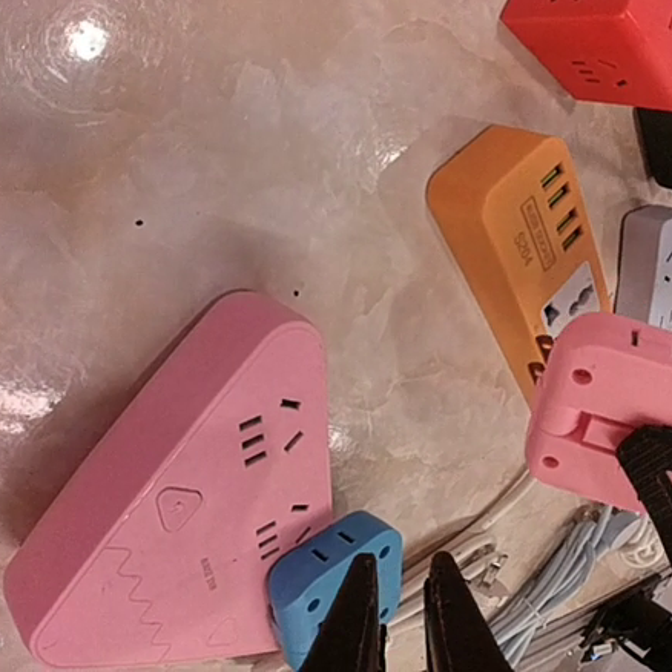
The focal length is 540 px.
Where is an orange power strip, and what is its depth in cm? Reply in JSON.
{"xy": [505, 203], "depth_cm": 18.2}
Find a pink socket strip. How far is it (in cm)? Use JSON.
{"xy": [146, 560], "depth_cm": 13.0}
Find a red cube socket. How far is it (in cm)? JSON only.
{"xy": [611, 11], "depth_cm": 15.4}
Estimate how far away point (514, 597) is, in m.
0.37
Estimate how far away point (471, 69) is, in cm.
19.4
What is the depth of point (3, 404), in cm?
13.2
